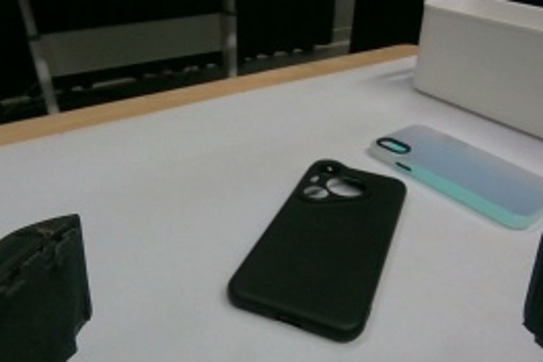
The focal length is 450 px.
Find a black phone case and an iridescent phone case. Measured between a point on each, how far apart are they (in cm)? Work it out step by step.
Black phone case: pixel (305, 276), depth ≈ 25.1 cm
Iridescent phone case: pixel (482, 182), depth ≈ 34.9 cm
Gap across the image ≈ 16.1 cm
Depth gap = 34.9 − 25.1 = 9.8 cm
Total distance = √(gap across the image² + depth gap²) = √(16.1² + 9.8²) = 18.8 cm
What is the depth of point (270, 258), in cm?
26.3
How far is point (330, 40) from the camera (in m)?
2.613
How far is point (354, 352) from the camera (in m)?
0.221
